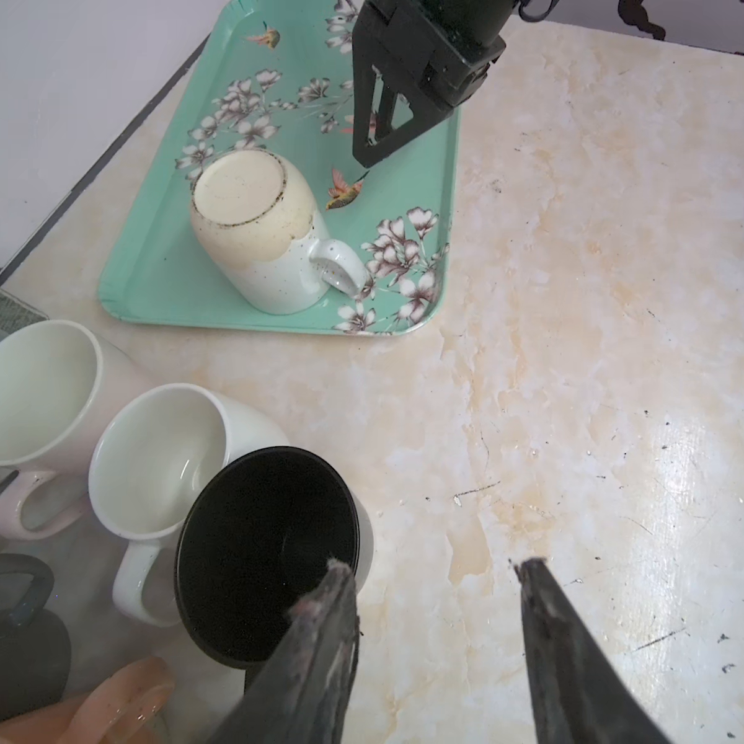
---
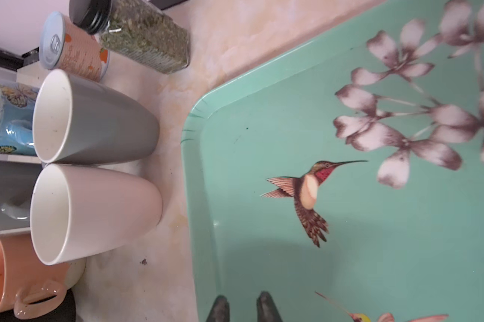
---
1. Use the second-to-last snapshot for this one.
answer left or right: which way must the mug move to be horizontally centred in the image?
Right.
